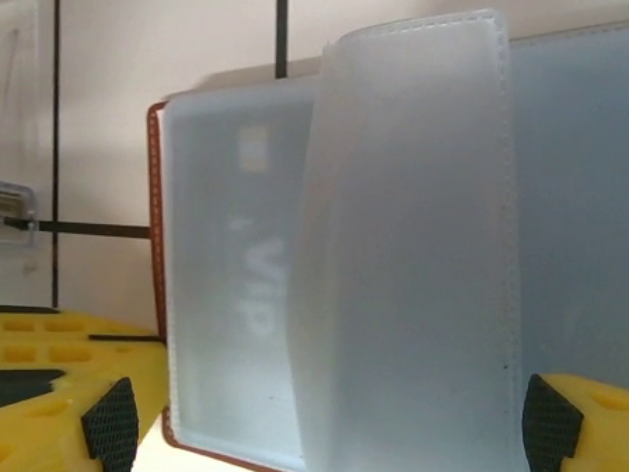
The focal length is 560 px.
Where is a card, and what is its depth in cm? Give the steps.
Pixel: (234, 283)
Edges: (226, 460), (236, 88)
Apparent size = √((236 − 226)² + (460 − 88)²) = 372 px
Real size ≈ 9.7 cm
Distance = focal length × real size / apparent size = 560 × 9.7 / 372 = 14.6 cm
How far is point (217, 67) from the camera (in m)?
0.16
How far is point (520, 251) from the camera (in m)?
0.11
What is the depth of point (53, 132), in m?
0.20
